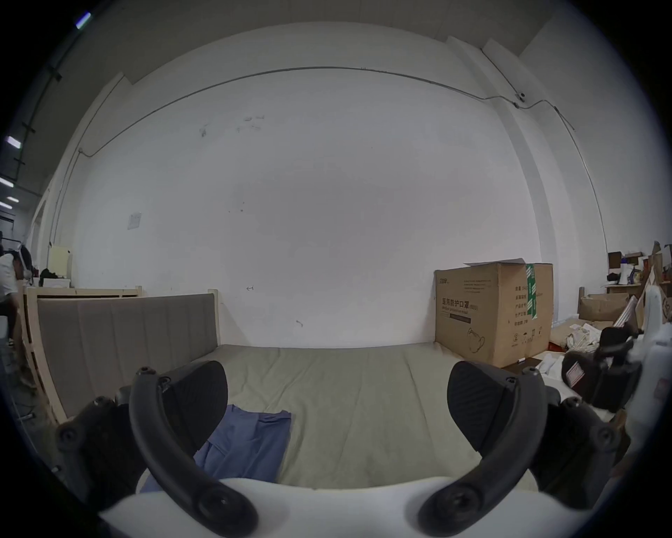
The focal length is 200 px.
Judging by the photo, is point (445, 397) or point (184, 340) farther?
point (184, 340)

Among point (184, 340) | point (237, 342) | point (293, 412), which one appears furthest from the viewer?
point (237, 342)

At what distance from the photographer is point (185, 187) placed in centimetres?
127.6

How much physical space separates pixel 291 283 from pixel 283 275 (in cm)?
7.6

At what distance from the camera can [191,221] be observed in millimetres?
1256

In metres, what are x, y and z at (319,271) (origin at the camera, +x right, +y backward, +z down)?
(-0.105, -1.255, 0.010)

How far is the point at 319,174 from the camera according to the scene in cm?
129.9

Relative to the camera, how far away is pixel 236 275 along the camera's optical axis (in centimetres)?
123.7

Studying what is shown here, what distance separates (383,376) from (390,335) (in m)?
0.495

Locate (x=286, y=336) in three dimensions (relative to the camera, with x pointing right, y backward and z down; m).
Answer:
(-0.325, -1.219, 0.430)

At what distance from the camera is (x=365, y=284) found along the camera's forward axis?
1.259 m

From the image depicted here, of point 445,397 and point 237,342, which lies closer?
point 445,397

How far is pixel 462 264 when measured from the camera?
1282mm

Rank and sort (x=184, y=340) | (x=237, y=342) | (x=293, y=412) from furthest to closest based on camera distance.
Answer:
(x=237, y=342), (x=184, y=340), (x=293, y=412)

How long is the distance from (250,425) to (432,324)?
1.243 m

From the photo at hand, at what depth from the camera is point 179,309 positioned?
0.788 m

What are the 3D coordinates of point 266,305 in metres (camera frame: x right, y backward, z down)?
(-0.455, -1.229, 0.234)

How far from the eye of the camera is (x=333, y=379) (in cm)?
76.3

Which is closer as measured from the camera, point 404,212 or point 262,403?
point 262,403

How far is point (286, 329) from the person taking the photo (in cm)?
122.2

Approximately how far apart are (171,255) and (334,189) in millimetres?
1371

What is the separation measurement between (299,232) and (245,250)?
1.287ft

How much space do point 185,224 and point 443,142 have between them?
2.259 metres
